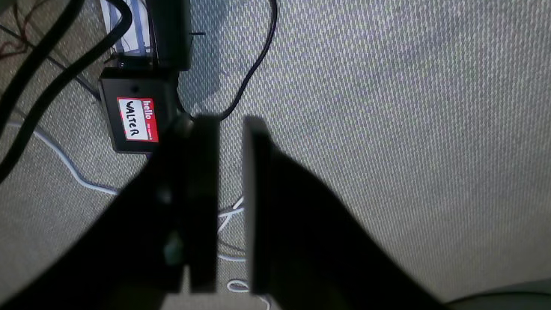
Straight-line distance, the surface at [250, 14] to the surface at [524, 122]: 46.3 centimeters.
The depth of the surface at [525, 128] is 69.8 centimeters.
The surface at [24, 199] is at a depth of 72.3 centimeters.
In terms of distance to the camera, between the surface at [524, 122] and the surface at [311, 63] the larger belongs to the surface at [524, 122].
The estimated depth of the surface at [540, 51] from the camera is 61.4 centimeters.
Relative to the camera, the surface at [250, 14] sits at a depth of 53.5 centimeters.
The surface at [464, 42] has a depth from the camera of 59.4 centimeters.
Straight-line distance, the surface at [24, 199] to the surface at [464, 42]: 77.3 centimeters.
